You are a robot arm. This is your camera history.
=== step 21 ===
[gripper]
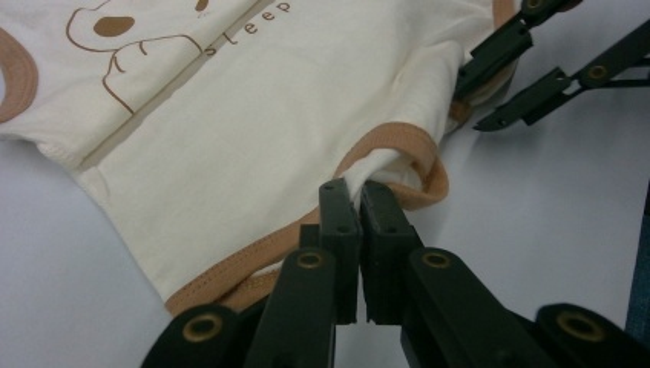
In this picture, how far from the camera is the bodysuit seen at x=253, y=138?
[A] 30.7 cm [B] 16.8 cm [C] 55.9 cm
B
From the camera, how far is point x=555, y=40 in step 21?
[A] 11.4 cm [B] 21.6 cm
B
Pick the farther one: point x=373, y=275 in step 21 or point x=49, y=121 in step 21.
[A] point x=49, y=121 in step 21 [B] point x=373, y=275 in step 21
A
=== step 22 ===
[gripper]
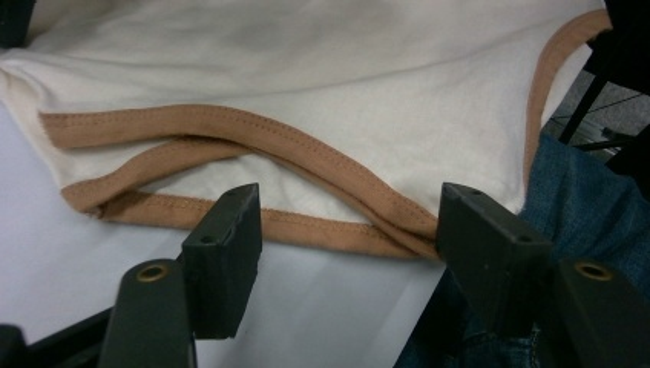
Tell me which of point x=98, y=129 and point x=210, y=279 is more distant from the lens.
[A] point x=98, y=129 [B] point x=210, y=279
A
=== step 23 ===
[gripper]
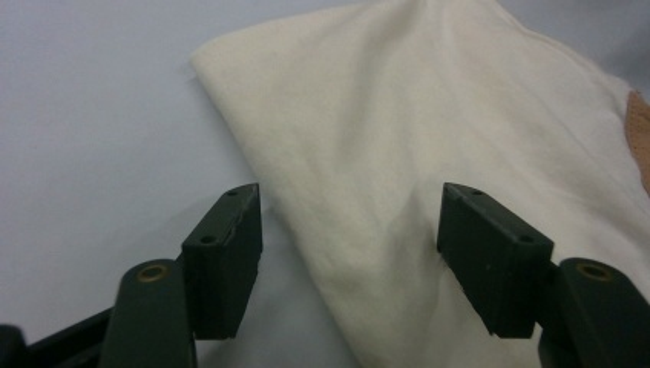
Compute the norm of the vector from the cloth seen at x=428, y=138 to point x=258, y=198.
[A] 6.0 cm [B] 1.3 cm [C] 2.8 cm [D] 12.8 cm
A
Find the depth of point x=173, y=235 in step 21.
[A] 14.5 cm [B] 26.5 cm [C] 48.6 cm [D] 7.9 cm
A
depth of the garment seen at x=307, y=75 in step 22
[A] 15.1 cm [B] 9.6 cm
A
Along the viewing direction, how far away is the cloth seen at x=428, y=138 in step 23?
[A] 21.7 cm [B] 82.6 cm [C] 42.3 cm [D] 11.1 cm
D
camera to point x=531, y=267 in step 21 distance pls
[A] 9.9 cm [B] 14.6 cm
B
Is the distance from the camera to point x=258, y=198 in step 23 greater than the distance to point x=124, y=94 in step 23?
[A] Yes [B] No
B
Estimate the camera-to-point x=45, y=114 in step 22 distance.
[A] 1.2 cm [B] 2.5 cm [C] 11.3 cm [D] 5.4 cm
C
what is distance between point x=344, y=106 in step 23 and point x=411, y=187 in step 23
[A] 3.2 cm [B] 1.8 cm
A
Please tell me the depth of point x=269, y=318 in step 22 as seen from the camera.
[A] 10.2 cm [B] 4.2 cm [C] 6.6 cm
A
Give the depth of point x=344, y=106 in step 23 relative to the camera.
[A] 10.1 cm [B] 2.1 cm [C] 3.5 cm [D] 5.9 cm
A
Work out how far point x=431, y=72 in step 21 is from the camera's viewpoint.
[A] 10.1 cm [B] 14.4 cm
B
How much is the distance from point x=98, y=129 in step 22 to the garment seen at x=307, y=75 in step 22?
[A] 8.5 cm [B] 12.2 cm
A
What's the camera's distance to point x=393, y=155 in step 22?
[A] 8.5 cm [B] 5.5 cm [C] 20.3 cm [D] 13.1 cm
D
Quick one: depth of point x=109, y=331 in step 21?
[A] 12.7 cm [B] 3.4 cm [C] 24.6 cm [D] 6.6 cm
A
